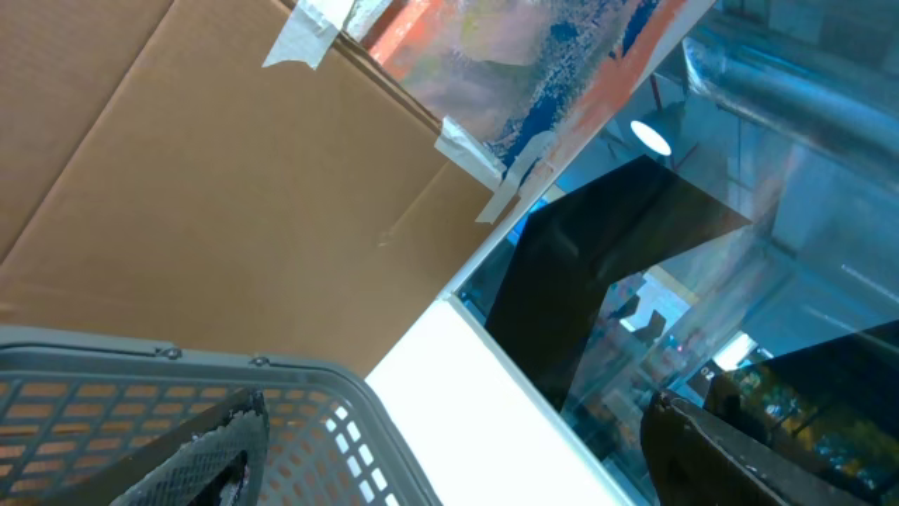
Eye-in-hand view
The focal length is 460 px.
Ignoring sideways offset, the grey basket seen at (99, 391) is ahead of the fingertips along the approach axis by 8.9 in.
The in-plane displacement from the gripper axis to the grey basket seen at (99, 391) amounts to 12.0 in left and 8.1 in down.
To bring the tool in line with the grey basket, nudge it left.
